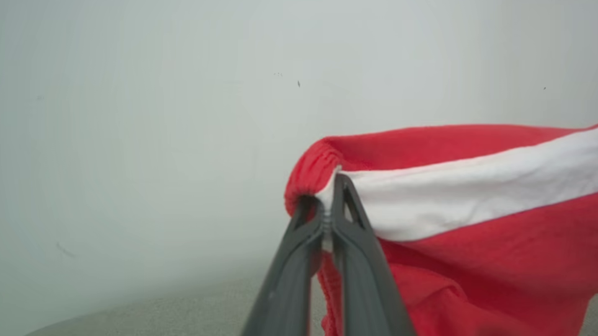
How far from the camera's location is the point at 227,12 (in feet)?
1.41

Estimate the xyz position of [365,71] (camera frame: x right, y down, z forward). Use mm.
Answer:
(111, -164, 503)

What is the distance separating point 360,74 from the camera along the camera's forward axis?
0.50 m

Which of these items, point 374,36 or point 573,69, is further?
point 573,69

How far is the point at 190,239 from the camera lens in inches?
20.70

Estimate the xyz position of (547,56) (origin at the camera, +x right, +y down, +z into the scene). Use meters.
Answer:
(0.511, -0.229, 0.565)

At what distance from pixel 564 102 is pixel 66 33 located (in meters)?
0.93

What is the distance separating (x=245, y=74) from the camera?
46.3 centimetres

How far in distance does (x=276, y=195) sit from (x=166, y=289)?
22.2cm

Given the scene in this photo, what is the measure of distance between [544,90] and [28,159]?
0.93 metres

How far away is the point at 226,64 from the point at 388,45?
0.881 ft

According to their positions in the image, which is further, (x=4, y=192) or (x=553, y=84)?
(x=553, y=84)

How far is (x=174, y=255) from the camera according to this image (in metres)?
0.53

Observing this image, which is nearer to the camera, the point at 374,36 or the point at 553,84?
the point at 374,36

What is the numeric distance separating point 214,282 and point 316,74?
338mm

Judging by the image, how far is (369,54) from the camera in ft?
1.62

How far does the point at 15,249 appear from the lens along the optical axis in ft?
1.52

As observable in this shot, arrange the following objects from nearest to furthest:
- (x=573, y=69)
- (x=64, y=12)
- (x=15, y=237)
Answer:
(x=64, y=12) → (x=15, y=237) → (x=573, y=69)

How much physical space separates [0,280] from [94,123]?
0.963 feet

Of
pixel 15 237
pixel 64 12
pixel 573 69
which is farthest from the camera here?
pixel 573 69

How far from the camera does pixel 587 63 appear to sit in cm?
58.4

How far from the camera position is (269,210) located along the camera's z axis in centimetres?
54.4

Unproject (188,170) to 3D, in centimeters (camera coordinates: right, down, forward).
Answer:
(-17.4, 0.4, 48.9)
